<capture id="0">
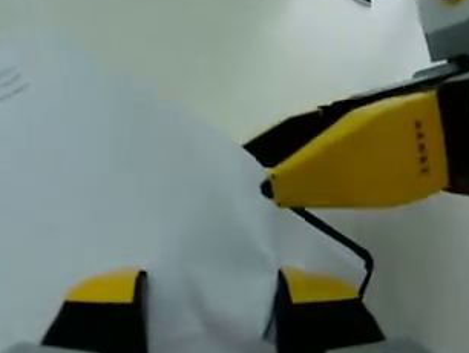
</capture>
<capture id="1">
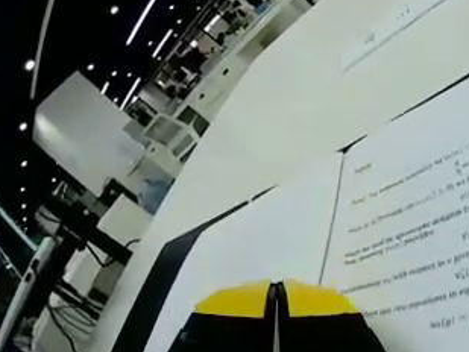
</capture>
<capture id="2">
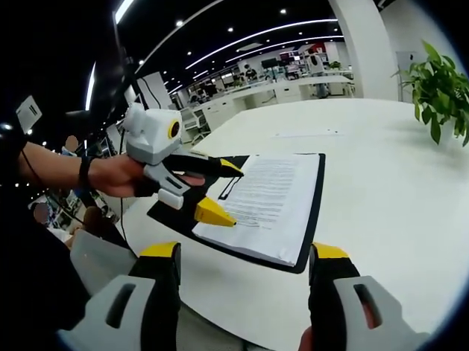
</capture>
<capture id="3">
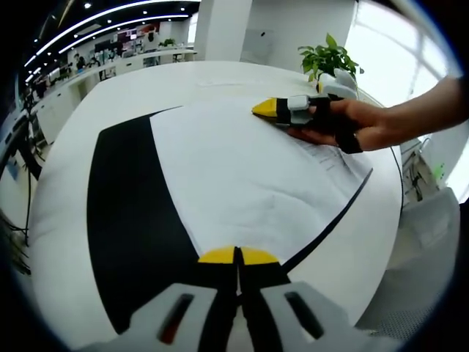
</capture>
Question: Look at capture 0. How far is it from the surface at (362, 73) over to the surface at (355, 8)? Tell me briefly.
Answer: roughly 349 millimeters

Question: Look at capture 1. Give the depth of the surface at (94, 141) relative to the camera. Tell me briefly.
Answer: Roughly 4214 millimeters from the viewpoint.

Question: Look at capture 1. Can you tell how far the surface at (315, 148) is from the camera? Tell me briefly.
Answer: Approximately 240 millimeters.

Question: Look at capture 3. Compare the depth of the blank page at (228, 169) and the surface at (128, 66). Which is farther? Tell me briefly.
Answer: The surface at (128, 66) is the more distant one.

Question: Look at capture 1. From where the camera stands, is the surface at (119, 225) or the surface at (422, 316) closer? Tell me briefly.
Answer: The surface at (422, 316) is closer.

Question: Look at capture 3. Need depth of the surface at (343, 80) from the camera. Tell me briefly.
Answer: I'd say 170 millimeters.

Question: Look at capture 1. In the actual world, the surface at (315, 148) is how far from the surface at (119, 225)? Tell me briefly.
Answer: Looks like 1912 millimeters.

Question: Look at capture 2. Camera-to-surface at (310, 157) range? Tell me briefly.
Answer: Maybe 380 millimeters.

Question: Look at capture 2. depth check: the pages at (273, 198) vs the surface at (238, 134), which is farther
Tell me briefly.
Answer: The surface at (238, 134) is further away.

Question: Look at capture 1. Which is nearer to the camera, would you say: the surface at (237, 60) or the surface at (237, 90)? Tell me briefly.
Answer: The surface at (237, 90), I think.

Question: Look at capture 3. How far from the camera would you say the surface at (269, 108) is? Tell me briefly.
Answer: Roughly 223 millimeters.

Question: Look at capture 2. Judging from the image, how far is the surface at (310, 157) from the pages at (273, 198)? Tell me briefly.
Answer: 165 millimeters

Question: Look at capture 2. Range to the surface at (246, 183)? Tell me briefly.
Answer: About 386 millimeters from the camera.

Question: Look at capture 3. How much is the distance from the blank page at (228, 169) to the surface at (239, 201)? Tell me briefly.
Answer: roughly 45 millimeters

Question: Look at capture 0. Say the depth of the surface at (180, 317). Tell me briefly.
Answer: Roughly 120 millimeters from the viewpoint.

